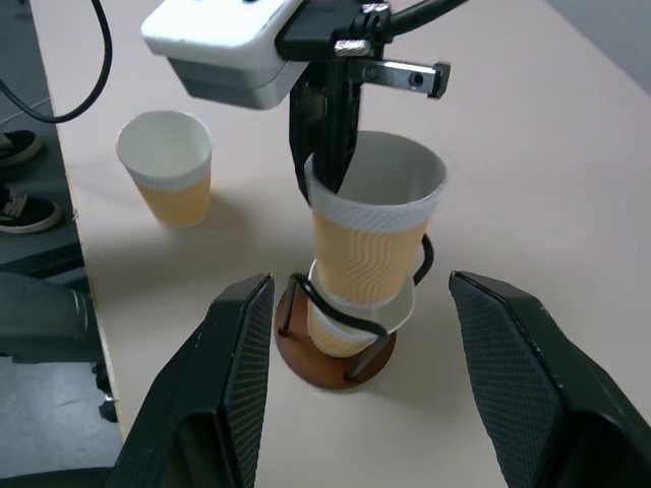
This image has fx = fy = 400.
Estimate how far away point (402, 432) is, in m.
0.310
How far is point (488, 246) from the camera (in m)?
0.409
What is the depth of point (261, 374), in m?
0.081
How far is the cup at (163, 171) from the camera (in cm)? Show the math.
True size ≈ 10.0 cm
Opposite edges: (163, 111), (163, 222)
Size in pixels = 222 − 111 = 111 px
Depth = focal length × true size ÷ size in pixels = 400 × 10.0 ÷ 111 = 36.0 cm
